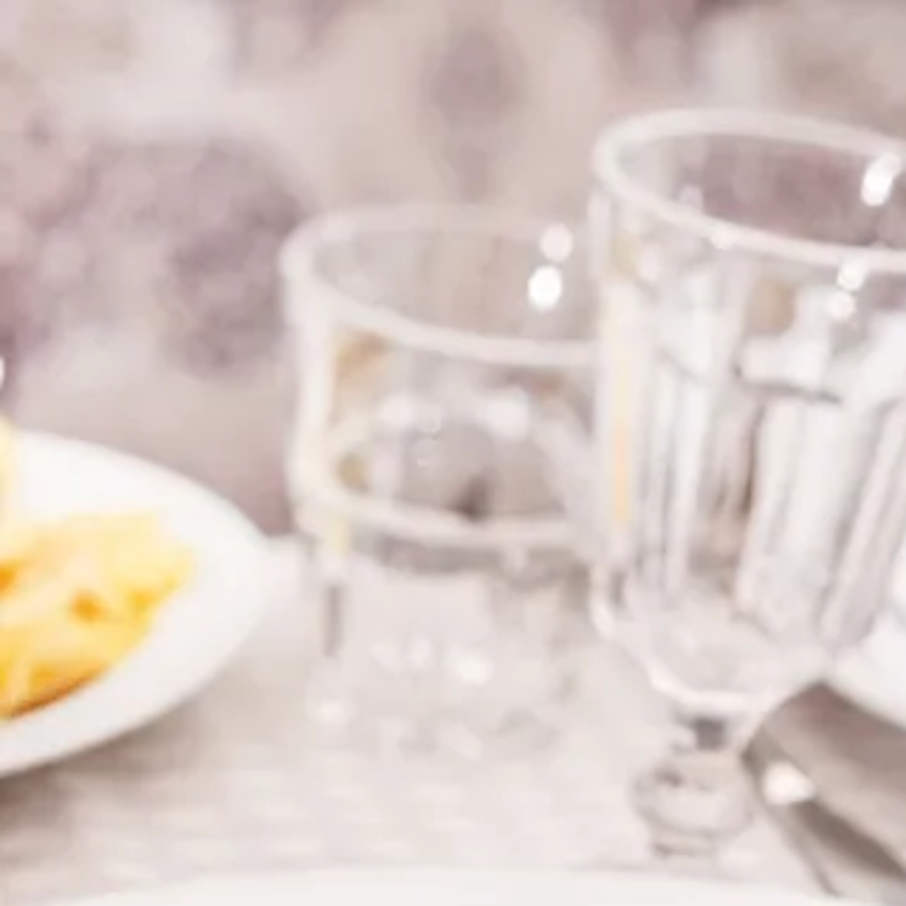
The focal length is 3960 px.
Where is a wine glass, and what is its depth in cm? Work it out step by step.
Location: (771, 410)
Edges: (681, 850), (822, 122)
Size in pixels = sqrt((822 - 681)^2 + (850 - 122)^2) = 742 px
Real size ≈ 16.2 cm
Depth = focal length * real size / size in pixels = 3960 * 16.2 / 742 = 86.5 cm
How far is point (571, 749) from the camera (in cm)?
95.8
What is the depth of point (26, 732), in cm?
85.0
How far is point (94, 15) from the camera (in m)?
1.165
